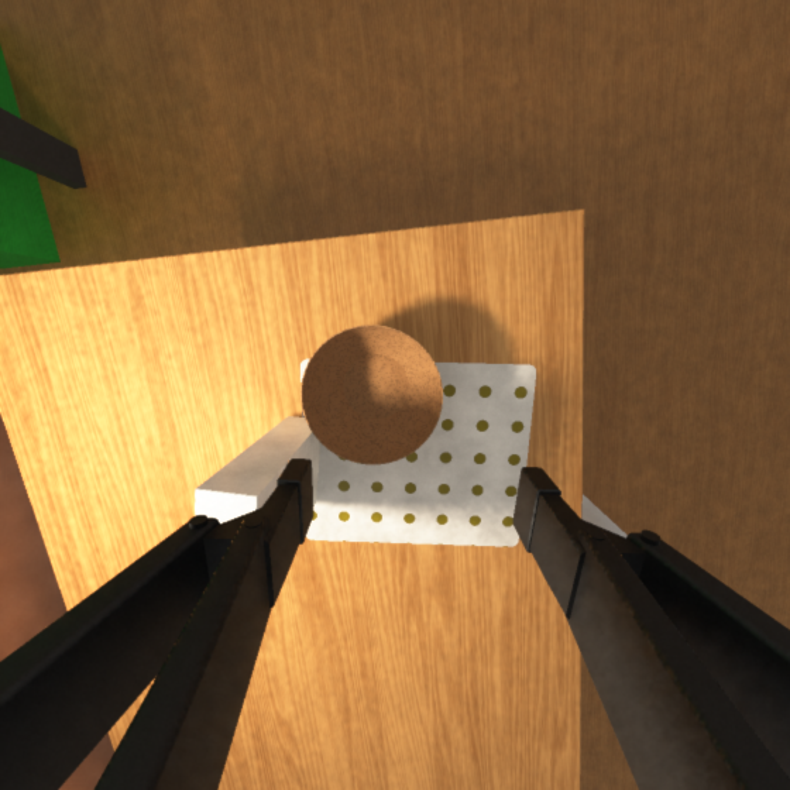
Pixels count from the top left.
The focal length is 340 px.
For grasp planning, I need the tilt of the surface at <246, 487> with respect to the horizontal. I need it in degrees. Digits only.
89
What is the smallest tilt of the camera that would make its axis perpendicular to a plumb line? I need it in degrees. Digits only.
79
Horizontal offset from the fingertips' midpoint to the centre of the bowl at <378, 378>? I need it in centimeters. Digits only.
4.1
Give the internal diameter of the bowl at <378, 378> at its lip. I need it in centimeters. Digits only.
15.7
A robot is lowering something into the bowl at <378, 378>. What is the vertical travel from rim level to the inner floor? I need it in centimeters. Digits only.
6.8
